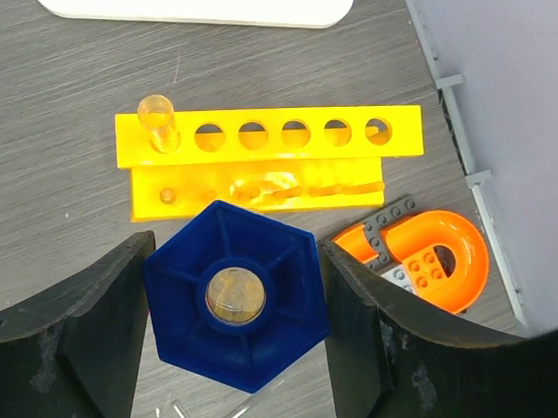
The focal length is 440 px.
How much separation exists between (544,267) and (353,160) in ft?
0.712

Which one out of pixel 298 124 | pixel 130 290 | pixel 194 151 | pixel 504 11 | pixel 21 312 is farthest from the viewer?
pixel 504 11

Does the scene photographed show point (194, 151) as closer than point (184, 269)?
No

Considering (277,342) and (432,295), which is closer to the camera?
(277,342)

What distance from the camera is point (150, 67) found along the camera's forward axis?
1.293 feet

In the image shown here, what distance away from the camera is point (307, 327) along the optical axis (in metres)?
0.131

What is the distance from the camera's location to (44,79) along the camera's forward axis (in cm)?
37.6

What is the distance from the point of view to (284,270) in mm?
136

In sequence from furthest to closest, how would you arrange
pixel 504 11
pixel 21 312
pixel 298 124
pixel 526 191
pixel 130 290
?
pixel 526 191 > pixel 504 11 > pixel 298 124 > pixel 130 290 > pixel 21 312

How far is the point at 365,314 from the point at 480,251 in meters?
0.366

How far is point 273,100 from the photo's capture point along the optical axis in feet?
1.363

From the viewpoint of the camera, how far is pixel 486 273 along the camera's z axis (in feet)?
1.371

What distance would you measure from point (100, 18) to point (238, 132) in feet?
0.625

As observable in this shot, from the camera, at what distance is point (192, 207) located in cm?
38.4

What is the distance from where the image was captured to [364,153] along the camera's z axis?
33.4cm

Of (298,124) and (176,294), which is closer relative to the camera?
(176,294)

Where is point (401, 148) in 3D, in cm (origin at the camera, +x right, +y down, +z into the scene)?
(9.2, -4.6, 33.8)

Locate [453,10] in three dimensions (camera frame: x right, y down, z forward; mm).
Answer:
(166, -190, 426)

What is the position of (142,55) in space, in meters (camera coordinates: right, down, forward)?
(-0.128, -0.143, 0.393)

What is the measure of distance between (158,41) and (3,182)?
0.189m

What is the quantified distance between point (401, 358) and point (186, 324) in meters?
0.075

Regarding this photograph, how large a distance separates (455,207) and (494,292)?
0.094m

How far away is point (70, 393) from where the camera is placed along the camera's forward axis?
0.241 ft
